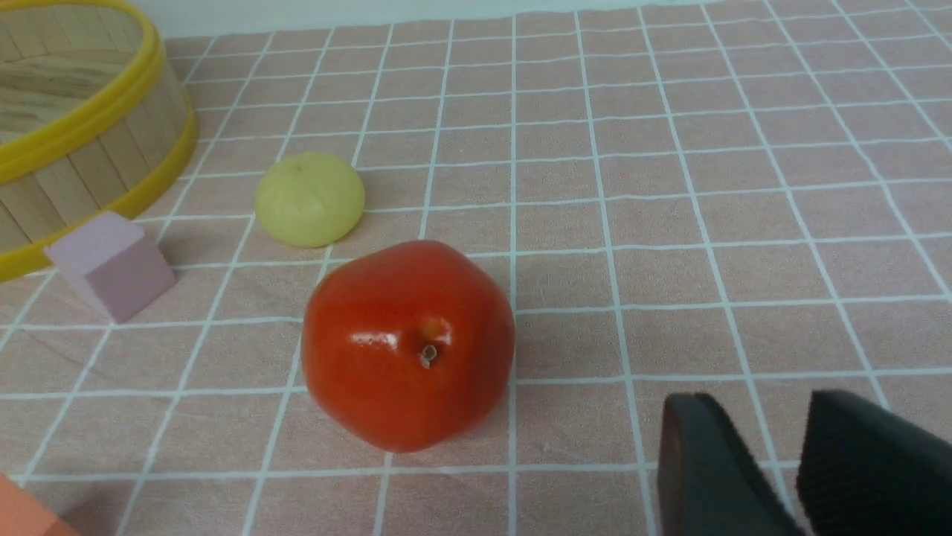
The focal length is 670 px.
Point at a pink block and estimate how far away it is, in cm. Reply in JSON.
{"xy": [107, 257], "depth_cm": 30.8}
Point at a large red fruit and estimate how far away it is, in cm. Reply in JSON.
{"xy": [407, 343], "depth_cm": 21.7}
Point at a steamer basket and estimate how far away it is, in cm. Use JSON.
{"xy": [97, 116], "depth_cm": 35.2}
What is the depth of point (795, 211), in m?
0.35
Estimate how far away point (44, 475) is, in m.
0.27
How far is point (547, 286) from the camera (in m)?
0.33
